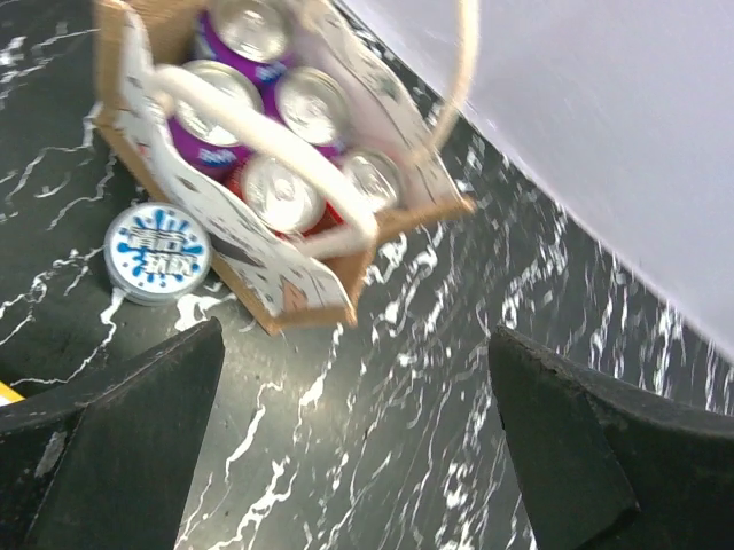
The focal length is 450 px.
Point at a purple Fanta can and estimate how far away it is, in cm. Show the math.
Location: (306, 100)
Endpoints: (279, 81), (347, 131)
Size in the image = sqrt((347 - 279)^2 + (131 - 81)^2) = 84 px
Real size: about 5.6 cm
Distance = focal length * real size / size in the image = 450 * 5.6 / 84 = 30.0 cm
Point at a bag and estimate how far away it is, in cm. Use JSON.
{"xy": [289, 283], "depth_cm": 31.4}
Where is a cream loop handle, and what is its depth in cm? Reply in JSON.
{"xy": [439, 136], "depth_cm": 27.6}
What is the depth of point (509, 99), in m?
0.502
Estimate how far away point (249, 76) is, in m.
0.291
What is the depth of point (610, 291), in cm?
61.3
